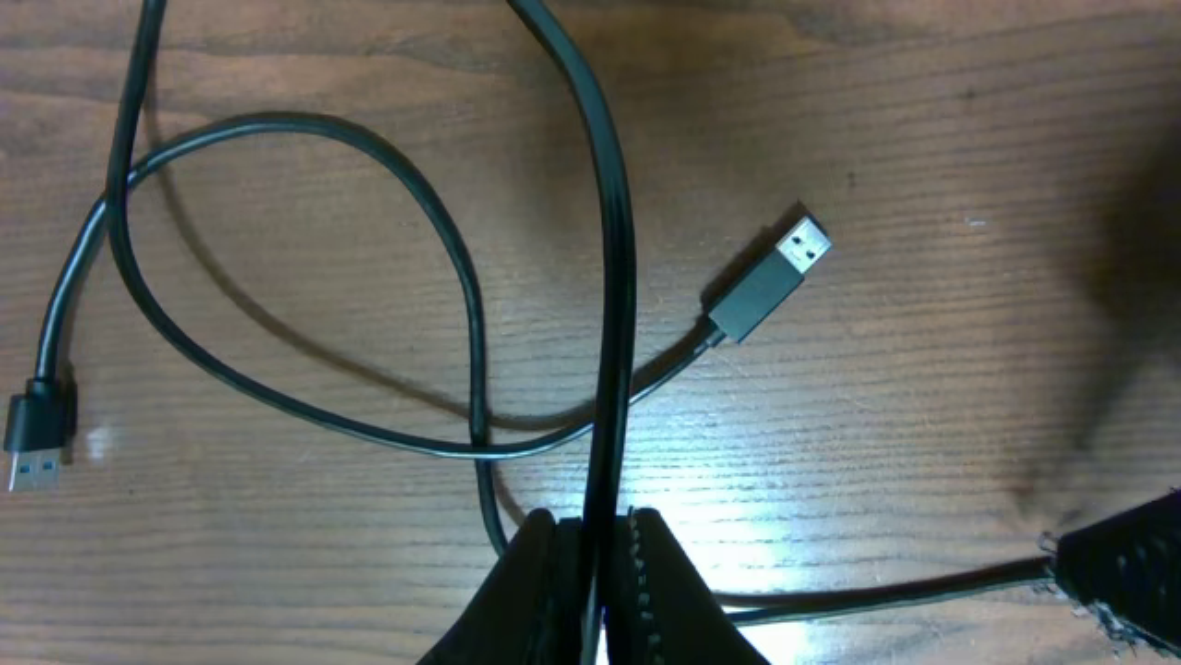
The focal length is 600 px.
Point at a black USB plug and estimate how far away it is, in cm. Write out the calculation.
Position in the image: (772, 278)
Edges: (718, 329), (822, 232)
Apparent size = √((822 − 718)² + (329 − 232)²) = 142 px
Real size ≈ 4.1 cm
Depth = focal length × real size / apparent size = 600 × 4.1 / 142 = 17.3 cm
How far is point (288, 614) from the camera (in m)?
0.206
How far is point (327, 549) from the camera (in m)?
0.201
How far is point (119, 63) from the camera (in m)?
0.179
